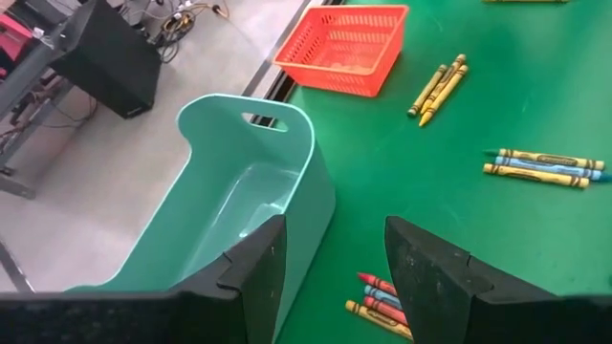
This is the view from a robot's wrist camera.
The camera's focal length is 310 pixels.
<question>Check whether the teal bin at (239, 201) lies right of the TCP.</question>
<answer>nope</answer>
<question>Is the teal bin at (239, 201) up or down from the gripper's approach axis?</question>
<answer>down</answer>
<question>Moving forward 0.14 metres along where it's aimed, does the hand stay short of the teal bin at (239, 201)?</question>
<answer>yep</answer>
